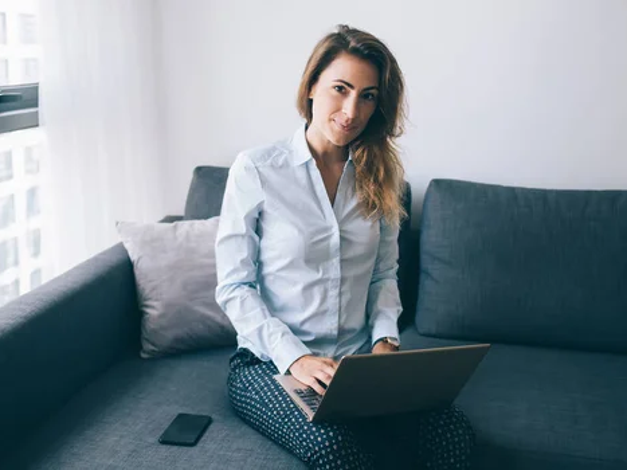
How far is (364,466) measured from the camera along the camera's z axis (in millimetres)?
1621

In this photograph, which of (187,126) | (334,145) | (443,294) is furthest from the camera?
(187,126)

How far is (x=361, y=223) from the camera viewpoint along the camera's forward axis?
195 cm

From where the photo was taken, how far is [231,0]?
2.68 m

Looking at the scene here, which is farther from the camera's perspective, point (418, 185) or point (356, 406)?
point (418, 185)

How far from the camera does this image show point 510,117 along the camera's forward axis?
259 cm

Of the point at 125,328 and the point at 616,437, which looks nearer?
the point at 616,437

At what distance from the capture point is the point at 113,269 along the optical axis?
2164mm

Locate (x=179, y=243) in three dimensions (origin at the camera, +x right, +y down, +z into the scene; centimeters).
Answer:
(-36, 2, 225)

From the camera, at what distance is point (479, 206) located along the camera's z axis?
7.78ft

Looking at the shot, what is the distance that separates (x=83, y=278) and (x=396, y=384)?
89 cm

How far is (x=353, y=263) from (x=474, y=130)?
2.88ft

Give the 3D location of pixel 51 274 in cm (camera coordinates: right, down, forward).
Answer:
(-72, 11, 228)

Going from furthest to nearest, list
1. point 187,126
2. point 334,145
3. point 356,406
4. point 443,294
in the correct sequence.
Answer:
point 187,126, point 443,294, point 334,145, point 356,406

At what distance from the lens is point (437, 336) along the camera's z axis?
92.7 inches

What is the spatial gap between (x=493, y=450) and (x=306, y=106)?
0.88 meters

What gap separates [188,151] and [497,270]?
1.12m

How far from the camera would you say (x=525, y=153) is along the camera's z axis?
2602 mm

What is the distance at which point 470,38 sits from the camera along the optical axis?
8.39 feet

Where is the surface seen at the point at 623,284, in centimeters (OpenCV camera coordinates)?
(85, 13, 229)

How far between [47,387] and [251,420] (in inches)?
18.2

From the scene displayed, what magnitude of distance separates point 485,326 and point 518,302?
11 centimetres

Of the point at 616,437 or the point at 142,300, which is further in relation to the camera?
the point at 142,300
